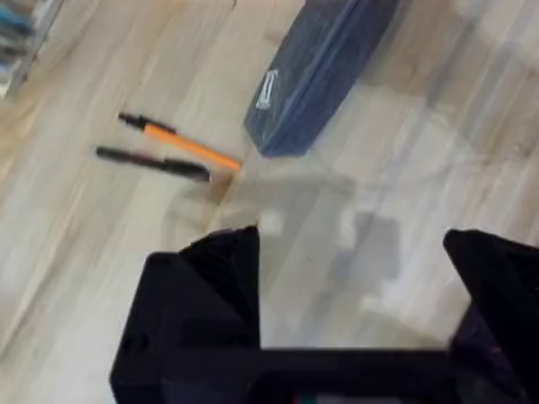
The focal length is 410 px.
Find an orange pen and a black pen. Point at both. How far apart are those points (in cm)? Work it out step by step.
Orange pen: at (154, 128), depth ~ 44.5 cm
Black pen: at (184, 168), depth ~ 44.5 cm
Difference across the image ~ 5.5 cm
Depth difference = 44.5 - 44.5 = 0.0 cm
Total distance = sqrt(difference across the image**2 + depth difference**2) = sqrt(5.5**2 + 0.0**2) = 5.5 cm
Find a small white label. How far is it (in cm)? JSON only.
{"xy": [264, 99], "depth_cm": 41.5}
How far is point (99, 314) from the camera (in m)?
0.45
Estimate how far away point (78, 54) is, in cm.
45.9
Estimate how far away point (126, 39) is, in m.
0.46
